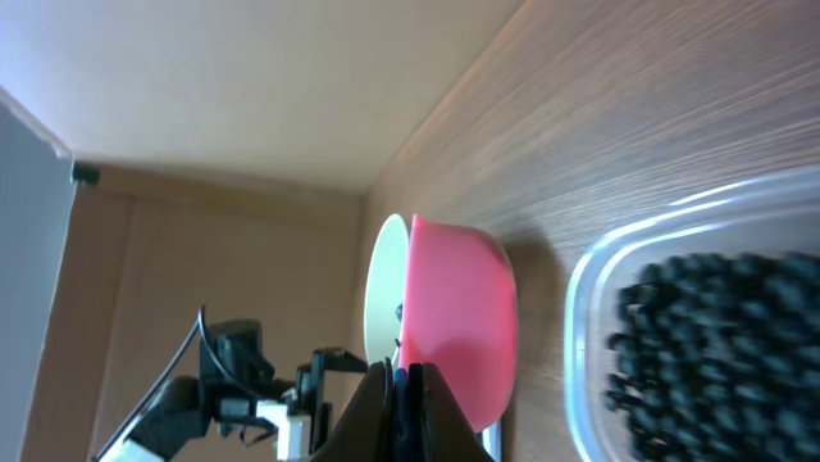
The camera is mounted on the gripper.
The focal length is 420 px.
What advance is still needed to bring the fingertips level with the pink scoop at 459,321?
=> Moving straight along its axis, the tool tip reaches the level of the pink scoop at 459,321 after 26 millimeters.
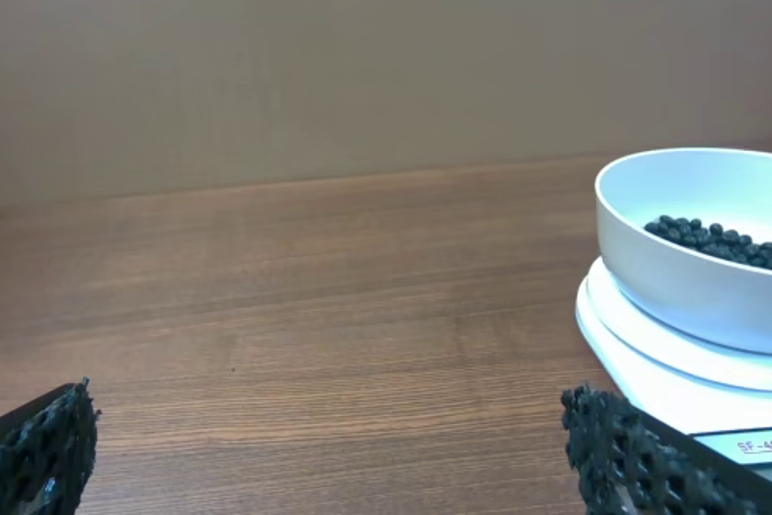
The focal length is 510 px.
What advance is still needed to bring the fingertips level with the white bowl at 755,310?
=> Moving straight along its axis, the tool tip reaches the level of the white bowl at 755,310 after 130 millimeters.
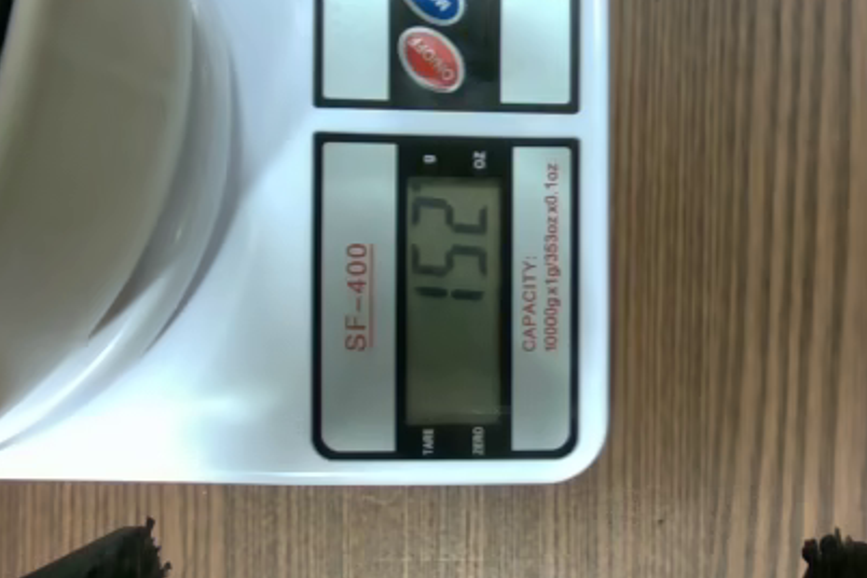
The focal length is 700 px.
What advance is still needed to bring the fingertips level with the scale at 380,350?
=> Moving straight along its axis, the tool tip reaches the level of the scale at 380,350 after 58 millimeters.
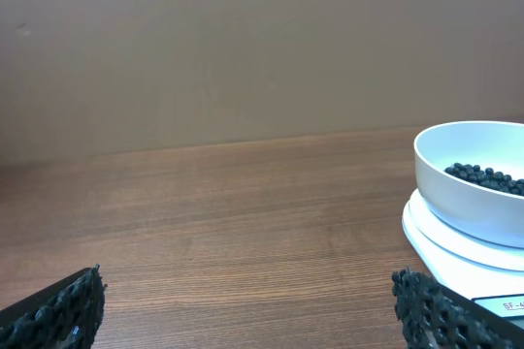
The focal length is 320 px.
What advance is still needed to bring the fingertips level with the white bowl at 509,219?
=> Moving straight along its axis, the tool tip reaches the level of the white bowl at 509,219 after 131 millimeters.
